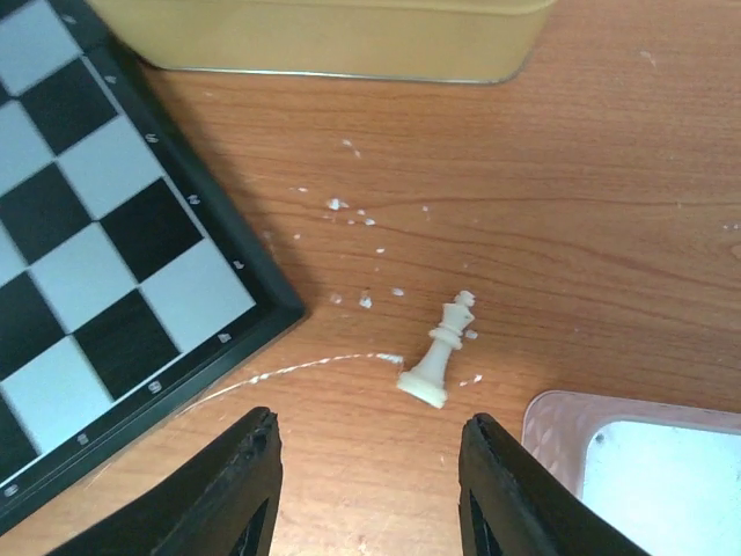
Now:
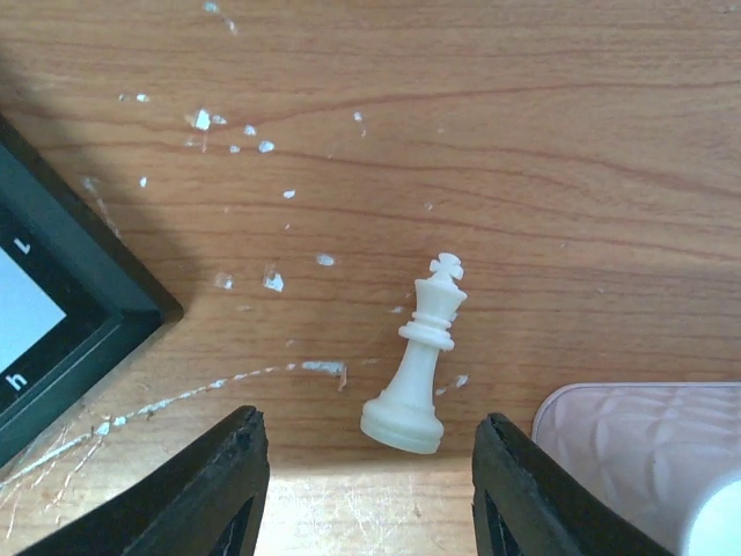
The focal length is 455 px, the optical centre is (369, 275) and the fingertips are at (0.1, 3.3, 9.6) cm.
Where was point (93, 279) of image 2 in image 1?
[270, 286]
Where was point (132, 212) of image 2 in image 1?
[288, 253]
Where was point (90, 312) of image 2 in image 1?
[267, 303]
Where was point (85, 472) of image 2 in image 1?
[240, 404]
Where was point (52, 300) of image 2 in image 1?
[250, 295]
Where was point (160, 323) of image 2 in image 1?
[300, 317]
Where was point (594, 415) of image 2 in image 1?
[569, 410]
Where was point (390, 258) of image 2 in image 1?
[438, 295]
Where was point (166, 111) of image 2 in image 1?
[314, 198]
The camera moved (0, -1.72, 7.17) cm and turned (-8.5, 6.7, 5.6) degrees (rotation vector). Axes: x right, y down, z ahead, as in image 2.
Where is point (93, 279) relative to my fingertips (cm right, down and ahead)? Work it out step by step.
In image 1: (270, 286)
Lens distortion: small
With the camera's turn undone = (270, 286) rotated by (8.5, -6.7, -5.6) degrees = (210, 230)
Shift in x = 210 − 93 = 117 px
Pixels from centre = 210 − 369 = -159 px
Depth = (focal length × move right − pixels from centre × move ahead) / shift = (455 × 0 − (-159) × 7.17) / 117 = (0 − (-1140.03)) / 117 = 1140.03 / 117 = 9.7 cm
Right of the camera = (x − centre x) × depth / focal length = (93 − 369) × 9.7 / 455 = -5.9 cm
Down from the camera = (y − centre y) × depth / focal length = (279 − 275) × 9.7 / 455 = 0.1 cm
Offset = (right, down, depth) − fingertips = (-5.9, 0.1, 9.7) − (0.1, 3.3, 9.6) = (-6.0, -3.2, 0.1) cm
Between the fingers? no
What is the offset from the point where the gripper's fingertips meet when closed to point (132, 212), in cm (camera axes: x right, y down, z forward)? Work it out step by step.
In image 1: (288, 253)
Lens distortion: small
With the camera's turn undone = (288, 253) rotated by (8.5, -6.7, -5.6) degrees = (224, 194)
Shift in x = 224 − 132 = 92 px
Pixels from centre = 224 − 369 = -145 px
Depth = (focal length × move right − pixels from centre × move ahead) / shift = (455 × 0 − (-145) × 7.17) / 92 = (0 − (-1039.65)) / 92 = 1039.65 / 92 = 11.3 cm
Right of the camera = (x − centre x) × depth / focal length = (132 − 369) × 11.3 / 455 = -5.9 cm
Down from the camera = (y − centre y) × depth / focal length = (212 − 275) × 11.3 / 455 = -1.6 cm
Offset = (right, down, depth) − fingertips = (-5.9, -1.6, 11.3) − (0.1, 3.3, 9.6) = (-6.0, -4.9, 1.7) cm
Between the fingers? no
